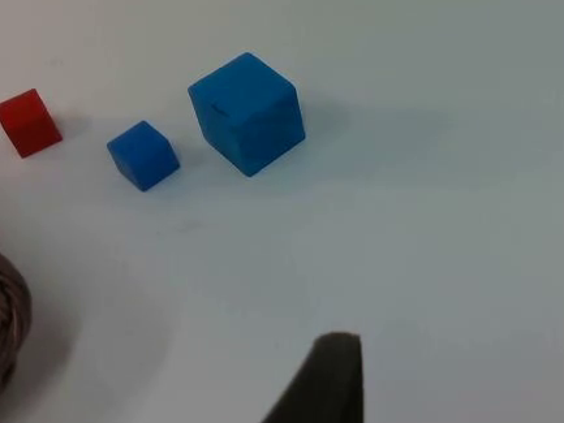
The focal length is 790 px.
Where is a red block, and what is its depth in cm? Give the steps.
Location: (26, 121)
Opposite edges: (14, 98), (41, 148)
Span in pixels = sqrt((41 - 14)**2 + (148 - 98)**2) = 57 px
Real span ~ 3.7 cm
Depth = focal length * real span / span in pixels = 790 * 3.7 / 57 = 51.3 cm
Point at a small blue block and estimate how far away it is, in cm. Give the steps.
Location: (142, 154)
Opposite edges: (127, 130), (159, 180)
Span in pixels = sqrt((159 - 127)**2 + (180 - 130)**2) = 59 px
Real span ~ 3.7 cm
Depth = focal length * real span / span in pixels = 790 * 3.7 / 59 = 49.5 cm
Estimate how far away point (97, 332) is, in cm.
44.3
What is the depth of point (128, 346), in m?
0.436
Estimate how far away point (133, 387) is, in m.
0.420
